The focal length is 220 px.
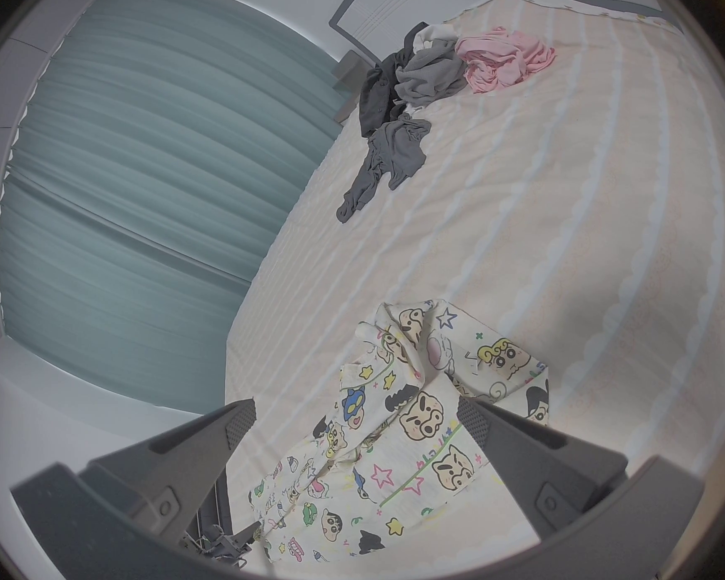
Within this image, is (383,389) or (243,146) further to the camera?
(243,146)

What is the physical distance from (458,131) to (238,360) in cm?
110.3

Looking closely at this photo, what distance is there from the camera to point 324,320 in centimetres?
43.3

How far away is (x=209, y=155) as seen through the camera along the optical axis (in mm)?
1007

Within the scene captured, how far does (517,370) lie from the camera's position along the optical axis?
16.2cm

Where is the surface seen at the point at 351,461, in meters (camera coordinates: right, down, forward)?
(-0.012, 0.225, 0.236)

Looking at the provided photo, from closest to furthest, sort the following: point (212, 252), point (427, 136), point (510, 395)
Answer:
point (510, 395), point (427, 136), point (212, 252)

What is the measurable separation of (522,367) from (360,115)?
72.0 centimetres

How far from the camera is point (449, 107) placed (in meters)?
0.37

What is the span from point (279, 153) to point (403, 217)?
1.30 m

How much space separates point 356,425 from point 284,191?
147.6 cm

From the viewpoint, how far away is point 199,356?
4.941 feet

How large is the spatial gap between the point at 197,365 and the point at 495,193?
2214 millimetres

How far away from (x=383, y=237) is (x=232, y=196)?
1293 millimetres

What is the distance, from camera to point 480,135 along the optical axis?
0.28 meters

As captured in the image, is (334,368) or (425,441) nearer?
(425,441)

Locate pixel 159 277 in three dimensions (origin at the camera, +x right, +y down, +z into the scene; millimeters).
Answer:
(-1410, -91, 1133)

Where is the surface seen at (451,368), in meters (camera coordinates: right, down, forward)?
(0.095, 0.082, 0.213)

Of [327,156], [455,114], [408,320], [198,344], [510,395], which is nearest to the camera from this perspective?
[510,395]

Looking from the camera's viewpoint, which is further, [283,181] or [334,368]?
[283,181]

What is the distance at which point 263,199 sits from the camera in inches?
50.89

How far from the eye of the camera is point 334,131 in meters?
1.31

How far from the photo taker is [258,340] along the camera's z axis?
730 mm
